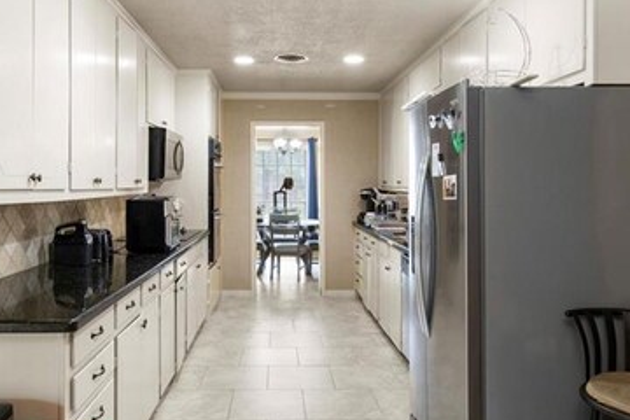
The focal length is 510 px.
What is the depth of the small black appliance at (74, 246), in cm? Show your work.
Endpoints: (71, 221), (71, 267)
Actual span ≈ 27.5 cm
Apparent span = 267 − 221 = 46 px
Depth = focal length × actual span ÷ apparent span = 510 × 27.5 ÷ 46 = 304.9 cm
